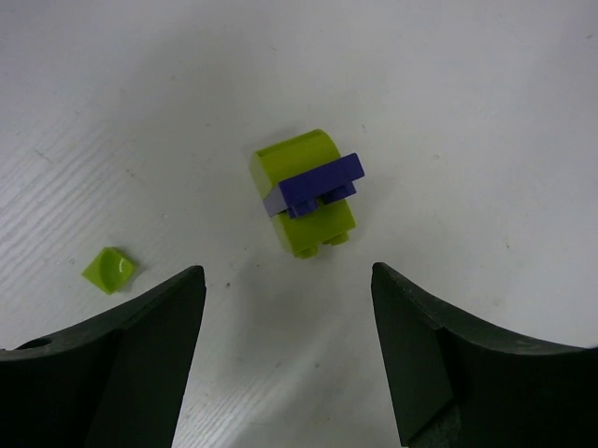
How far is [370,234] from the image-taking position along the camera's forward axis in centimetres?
20.1

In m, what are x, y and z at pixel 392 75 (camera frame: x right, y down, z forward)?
(0.051, -0.085, 0.205)

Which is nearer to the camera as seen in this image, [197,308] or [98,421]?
[98,421]

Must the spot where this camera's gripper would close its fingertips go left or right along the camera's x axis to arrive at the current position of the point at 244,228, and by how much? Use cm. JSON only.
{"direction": "left", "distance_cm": 2.4}

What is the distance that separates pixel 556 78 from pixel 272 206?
0.199 m

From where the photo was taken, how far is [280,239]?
19.1 cm

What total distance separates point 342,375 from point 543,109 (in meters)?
0.199

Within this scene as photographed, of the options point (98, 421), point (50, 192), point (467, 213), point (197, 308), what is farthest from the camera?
point (467, 213)

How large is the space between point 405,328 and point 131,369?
71 mm

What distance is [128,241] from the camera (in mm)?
178

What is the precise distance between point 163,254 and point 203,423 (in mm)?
87

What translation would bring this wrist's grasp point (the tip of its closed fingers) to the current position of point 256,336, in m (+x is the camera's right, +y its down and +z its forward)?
(-0.018, 0.037, 0.039)

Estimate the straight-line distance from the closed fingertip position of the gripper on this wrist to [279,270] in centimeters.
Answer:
4.3

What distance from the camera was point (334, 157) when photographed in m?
0.149

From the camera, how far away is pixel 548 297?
8.70 inches

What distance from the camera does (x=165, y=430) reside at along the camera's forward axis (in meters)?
0.107

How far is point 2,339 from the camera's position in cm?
16.7

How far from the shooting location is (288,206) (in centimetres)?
13.0

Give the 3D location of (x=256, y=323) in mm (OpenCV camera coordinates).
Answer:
(-23, 49, 189)

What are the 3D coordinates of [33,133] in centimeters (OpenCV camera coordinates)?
(-12.6, -4.4, 17.1)

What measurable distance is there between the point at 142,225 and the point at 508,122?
214mm

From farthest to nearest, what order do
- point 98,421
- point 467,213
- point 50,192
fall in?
point 467,213 → point 50,192 → point 98,421

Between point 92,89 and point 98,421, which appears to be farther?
point 92,89

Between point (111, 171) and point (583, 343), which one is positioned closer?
point (111, 171)

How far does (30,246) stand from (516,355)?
19.6 centimetres

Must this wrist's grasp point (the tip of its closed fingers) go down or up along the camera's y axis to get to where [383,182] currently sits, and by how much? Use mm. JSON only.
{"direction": "up", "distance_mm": 43}

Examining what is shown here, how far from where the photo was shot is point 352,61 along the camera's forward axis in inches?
7.92
